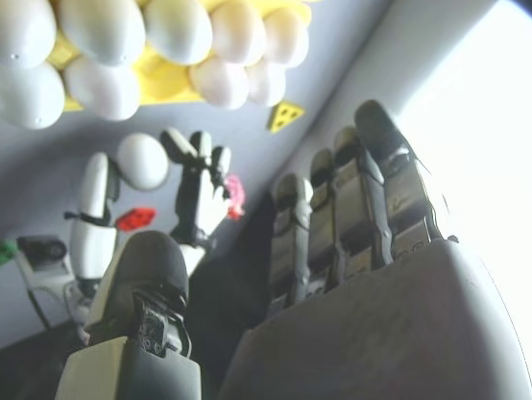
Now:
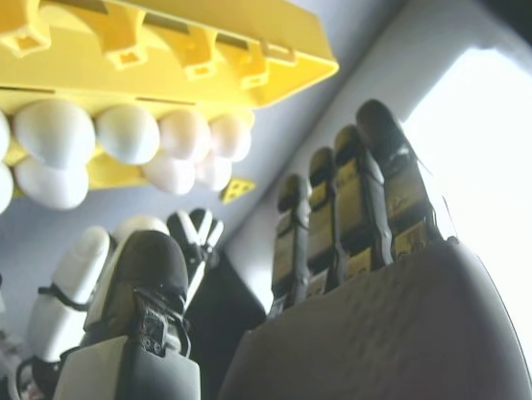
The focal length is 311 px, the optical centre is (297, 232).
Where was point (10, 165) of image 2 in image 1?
[58, 68]
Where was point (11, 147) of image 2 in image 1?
[57, 43]
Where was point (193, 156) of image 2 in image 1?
[247, 59]
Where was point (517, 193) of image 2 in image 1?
out of view
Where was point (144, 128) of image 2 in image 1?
[196, 20]
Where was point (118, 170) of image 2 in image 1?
[169, 84]
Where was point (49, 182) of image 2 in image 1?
[101, 86]
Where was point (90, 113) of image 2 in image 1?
[138, 1]
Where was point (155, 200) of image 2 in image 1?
[203, 126]
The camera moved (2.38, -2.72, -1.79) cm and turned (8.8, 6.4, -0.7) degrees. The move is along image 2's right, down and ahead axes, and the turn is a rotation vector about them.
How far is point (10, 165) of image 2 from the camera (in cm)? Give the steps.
Match in image 1: (58, 68)
Lens distortion: too large to triangulate
Estimated depth ≈ 19.5 cm
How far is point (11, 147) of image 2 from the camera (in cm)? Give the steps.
Match in image 1: (57, 43)
Lens distortion: too large to triangulate
Estimated depth ≈ 18.2 cm
